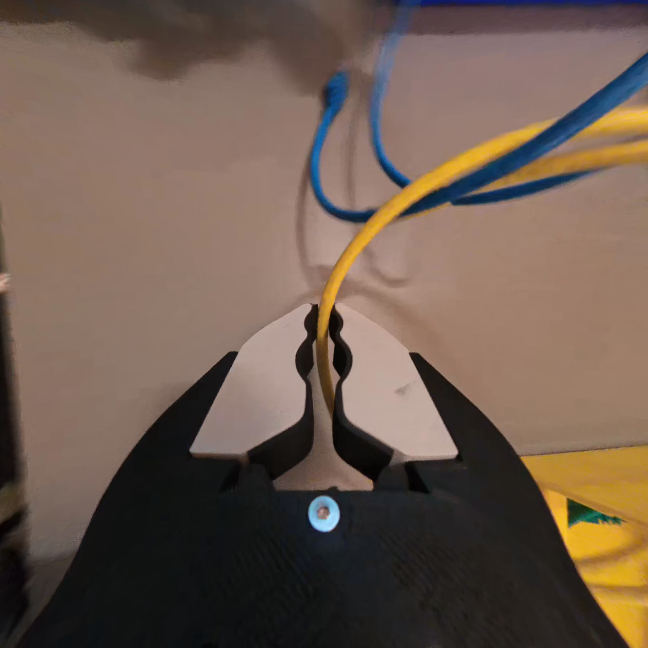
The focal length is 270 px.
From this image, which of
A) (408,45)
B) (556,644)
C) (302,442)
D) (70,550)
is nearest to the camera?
(556,644)

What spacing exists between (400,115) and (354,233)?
10.0 centimetres

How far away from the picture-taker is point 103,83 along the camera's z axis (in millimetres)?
181

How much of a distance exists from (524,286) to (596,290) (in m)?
0.068

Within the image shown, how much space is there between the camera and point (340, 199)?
0.202 metres

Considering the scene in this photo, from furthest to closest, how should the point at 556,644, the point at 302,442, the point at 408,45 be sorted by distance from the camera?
1. the point at 408,45
2. the point at 302,442
3. the point at 556,644

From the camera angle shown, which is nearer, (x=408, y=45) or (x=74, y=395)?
(x=74, y=395)

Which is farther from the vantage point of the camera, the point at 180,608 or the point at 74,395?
the point at 74,395

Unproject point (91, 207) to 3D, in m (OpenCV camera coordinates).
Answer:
(-0.153, -0.077, 0.179)

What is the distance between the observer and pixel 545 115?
226 mm

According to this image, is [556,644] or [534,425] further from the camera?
[534,425]

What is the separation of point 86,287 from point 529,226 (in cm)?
33.1

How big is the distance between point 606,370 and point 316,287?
9.93 inches

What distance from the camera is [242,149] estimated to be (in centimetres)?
19.3

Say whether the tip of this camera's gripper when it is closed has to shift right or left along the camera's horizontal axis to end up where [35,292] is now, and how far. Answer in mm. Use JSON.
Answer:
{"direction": "left", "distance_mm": 184}

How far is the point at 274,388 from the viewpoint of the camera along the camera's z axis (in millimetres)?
81

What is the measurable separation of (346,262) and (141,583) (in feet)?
0.337

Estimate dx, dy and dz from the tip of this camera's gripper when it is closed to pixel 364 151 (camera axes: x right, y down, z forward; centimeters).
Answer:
(3.1, -12.2, 6.0)

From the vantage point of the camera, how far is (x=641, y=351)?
0.761 feet

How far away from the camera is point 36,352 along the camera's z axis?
0.173 m

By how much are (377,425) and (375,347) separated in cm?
3.3

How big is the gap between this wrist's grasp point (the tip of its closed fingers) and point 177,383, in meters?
0.117

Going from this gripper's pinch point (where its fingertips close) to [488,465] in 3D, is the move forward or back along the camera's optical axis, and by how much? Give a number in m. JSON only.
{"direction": "back", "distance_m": 0.083}

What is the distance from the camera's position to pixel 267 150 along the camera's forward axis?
19.5cm

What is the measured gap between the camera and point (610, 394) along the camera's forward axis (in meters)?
0.227

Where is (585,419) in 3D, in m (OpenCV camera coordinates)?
(0.214, 0.078, 0.223)

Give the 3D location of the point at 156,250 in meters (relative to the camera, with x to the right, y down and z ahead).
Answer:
(-0.113, -0.050, 0.184)
